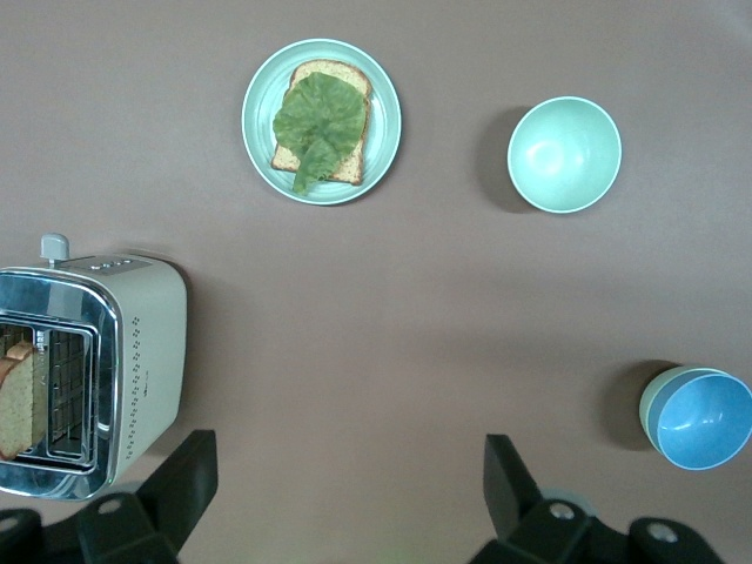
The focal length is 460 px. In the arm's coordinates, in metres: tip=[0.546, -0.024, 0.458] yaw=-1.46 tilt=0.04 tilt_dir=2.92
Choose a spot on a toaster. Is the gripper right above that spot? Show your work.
Toaster: pixel (102, 320)
Where the gripper would land: (377, 288)
Error right in the picture ≈ -0.273 m
Error up in the picture ≈ -0.003 m
Picture right, in the arm's axes = (cos(yaw), sin(yaw)) = (cos(-1.46), sin(-1.46)) = (0.111, -0.994)
Picture up, in the arm's axes = (-sin(yaw), cos(yaw)) = (0.994, 0.111)
Move = error right · picture right + error up · picture up = -0.273 · (0.111, -0.994) + (-0.003) · (0.994, 0.111) = (-0.033, 0.271) m
Target = tip + move = (0.546, -0.024) + (-0.033, 0.271) = (0.513, 0.247) m
Distance to move = √((-0.033)² + 0.271²) = 0.273 m
Lined up (within 0.02 m)? 0.273 ≥ 0.02, so no
